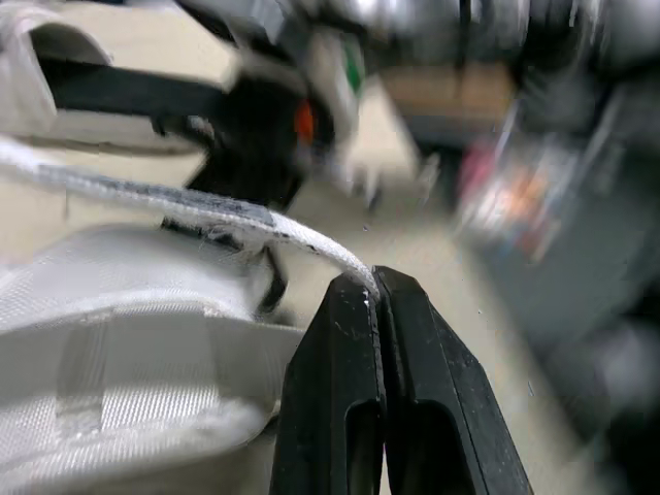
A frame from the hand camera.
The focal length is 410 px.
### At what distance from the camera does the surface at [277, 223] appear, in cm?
It's roughly 7.3 centimeters from the lens.

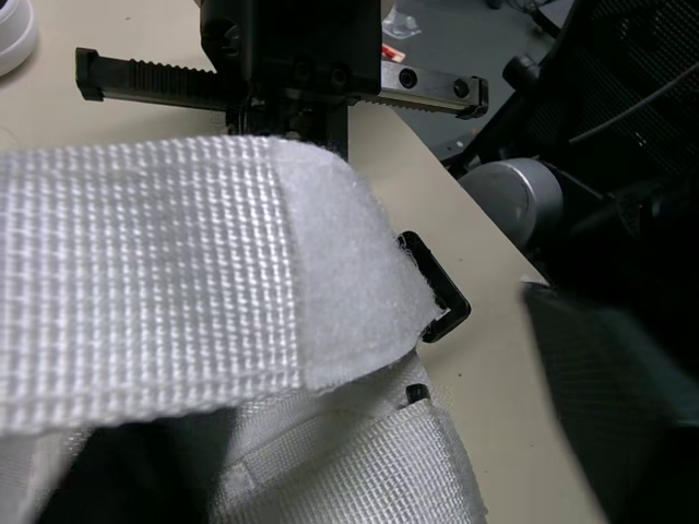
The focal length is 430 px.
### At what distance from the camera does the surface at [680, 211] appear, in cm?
It's roughly 28.7 centimeters from the lens.

